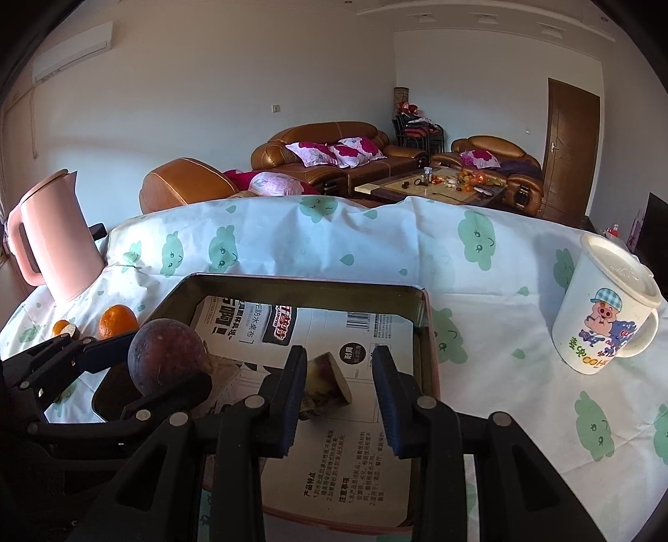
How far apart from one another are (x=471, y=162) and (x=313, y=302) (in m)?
3.418

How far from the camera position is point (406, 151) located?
9.888 ft

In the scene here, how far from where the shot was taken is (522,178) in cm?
225.2

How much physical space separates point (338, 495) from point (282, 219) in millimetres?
254

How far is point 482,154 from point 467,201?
81.71 inches

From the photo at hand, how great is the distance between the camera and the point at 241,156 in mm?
2263

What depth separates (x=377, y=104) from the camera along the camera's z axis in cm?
325.9

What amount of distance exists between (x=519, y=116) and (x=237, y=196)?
4025 millimetres

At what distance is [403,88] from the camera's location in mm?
3338

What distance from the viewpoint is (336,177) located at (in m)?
2.046

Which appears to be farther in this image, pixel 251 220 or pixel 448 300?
pixel 251 220

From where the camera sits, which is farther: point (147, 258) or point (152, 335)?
point (147, 258)

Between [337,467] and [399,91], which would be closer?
[337,467]

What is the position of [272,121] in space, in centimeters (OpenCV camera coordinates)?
(-70.1, -180.4, 231.0)

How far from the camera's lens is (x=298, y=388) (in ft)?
0.306

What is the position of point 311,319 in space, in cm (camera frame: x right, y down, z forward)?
(-2.0, 2.6, 20.5)

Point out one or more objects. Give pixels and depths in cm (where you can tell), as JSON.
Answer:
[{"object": "orange", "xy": [117, 319], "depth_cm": 18.0}, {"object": "dark purple round fruit", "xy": [167, 355], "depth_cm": 10.6}, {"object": "shallow paper-lined metal tray", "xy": [292, 282], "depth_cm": 18.9}, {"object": "pink kettle", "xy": [50, 246]}, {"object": "lidded cartoon mug", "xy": [606, 317]}]

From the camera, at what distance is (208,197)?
1.019m
